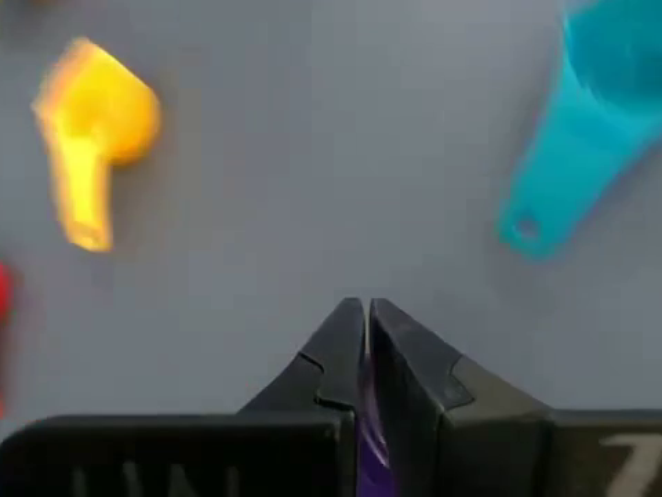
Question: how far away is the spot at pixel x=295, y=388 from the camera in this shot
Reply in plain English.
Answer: The spot at pixel x=295, y=388 is at a depth of 6.4 cm.

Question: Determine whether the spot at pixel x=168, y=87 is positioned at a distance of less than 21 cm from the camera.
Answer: No

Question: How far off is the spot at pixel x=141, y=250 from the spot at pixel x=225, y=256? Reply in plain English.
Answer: Measured in 3D, the distance from the spot at pixel x=225, y=256 to the spot at pixel x=141, y=250 is 6.3 cm.

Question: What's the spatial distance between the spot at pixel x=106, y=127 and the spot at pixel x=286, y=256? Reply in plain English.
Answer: The spot at pixel x=286, y=256 lies at a distance from the spot at pixel x=106, y=127 of about 14.1 cm.

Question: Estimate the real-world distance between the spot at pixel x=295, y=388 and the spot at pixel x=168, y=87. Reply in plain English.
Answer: In the real scene, the spot at pixel x=295, y=388 and the spot at pixel x=168, y=87 are separated by 27.0 cm, point to point.

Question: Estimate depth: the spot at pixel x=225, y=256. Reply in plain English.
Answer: In this image, the depth of the spot at pixel x=225, y=256 is roughly 26.3 cm.

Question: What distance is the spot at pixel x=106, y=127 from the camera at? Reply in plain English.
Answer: The camera is separated from the spot at pixel x=106, y=127 by 27.7 cm.

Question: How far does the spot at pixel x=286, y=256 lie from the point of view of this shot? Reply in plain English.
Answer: Along the camera's viewing axis, the spot at pixel x=286, y=256 is 24.9 cm out.

